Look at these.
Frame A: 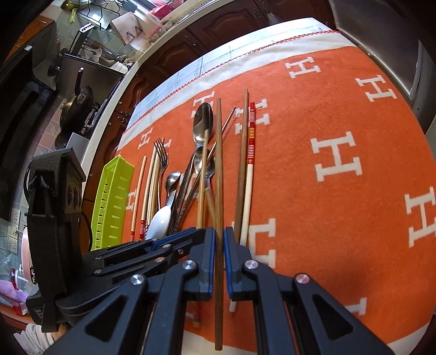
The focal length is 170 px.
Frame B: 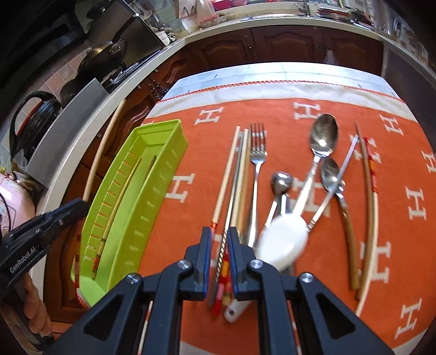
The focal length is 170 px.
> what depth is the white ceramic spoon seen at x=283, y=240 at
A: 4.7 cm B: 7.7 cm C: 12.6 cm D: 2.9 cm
C: 12.6 cm
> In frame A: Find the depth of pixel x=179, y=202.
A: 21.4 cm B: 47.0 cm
A: 21.4 cm
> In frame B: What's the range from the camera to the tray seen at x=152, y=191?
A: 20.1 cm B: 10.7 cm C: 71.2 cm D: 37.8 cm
A: 20.1 cm
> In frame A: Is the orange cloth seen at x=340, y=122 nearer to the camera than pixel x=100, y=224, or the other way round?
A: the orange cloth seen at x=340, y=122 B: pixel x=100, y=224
A: the orange cloth seen at x=340, y=122
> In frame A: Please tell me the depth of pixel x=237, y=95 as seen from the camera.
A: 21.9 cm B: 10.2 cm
A: 21.9 cm
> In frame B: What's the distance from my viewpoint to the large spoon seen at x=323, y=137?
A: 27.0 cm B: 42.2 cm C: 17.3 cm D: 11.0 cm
C: 17.3 cm
